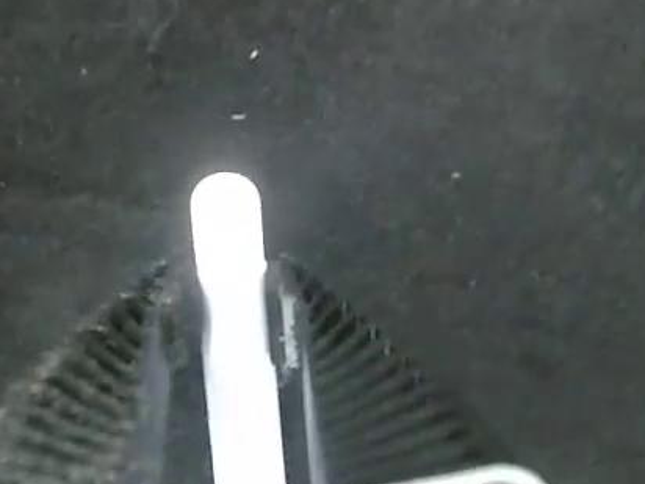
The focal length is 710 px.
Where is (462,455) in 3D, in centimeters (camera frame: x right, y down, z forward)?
(1.8, 2.7, 9.5)

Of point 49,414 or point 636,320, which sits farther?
point 636,320

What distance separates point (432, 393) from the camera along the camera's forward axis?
0.344 ft

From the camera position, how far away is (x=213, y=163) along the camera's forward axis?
0.409 feet

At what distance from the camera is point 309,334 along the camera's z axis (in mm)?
119

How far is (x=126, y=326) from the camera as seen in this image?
115 millimetres

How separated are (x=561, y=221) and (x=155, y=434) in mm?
81

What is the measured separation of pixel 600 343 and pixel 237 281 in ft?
0.235

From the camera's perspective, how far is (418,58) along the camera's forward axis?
0.124 metres

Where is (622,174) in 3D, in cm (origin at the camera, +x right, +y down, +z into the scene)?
(5.5, -1.3, 13.4)

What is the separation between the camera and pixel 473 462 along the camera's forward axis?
0.093 meters

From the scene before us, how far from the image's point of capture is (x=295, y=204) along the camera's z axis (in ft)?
0.418

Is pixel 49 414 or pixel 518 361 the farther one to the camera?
pixel 518 361

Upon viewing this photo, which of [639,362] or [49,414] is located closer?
[49,414]

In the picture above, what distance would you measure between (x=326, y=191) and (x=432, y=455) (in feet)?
0.167

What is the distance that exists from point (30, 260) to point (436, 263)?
7.3 cm

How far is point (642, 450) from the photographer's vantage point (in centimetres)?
15.0

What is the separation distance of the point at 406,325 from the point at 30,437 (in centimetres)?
7.0

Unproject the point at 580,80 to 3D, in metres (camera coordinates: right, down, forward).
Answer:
(0.046, -0.029, 0.129)

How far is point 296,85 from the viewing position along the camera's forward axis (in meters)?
0.122

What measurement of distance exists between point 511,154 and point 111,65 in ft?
0.238
